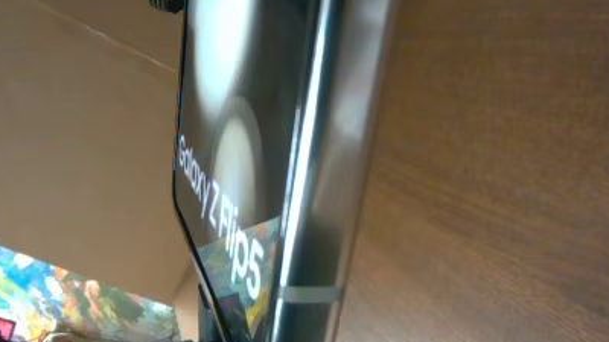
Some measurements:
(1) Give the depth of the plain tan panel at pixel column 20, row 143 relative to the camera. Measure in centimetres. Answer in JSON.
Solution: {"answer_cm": 75.0}
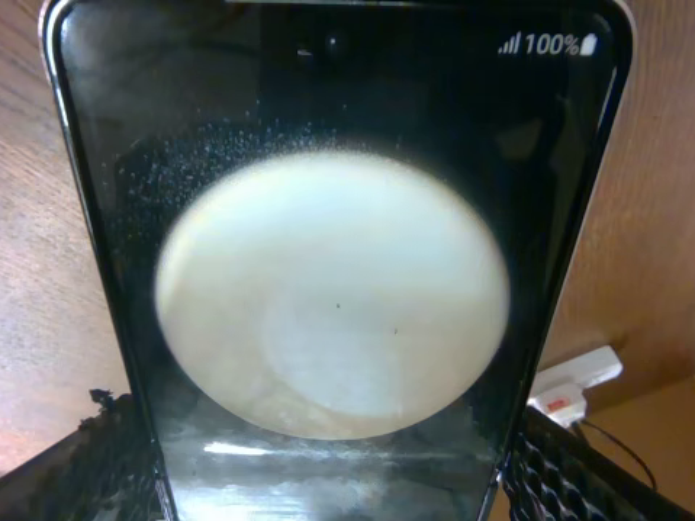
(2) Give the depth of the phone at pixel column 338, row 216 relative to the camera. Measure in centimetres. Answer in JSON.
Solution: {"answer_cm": 7.1}
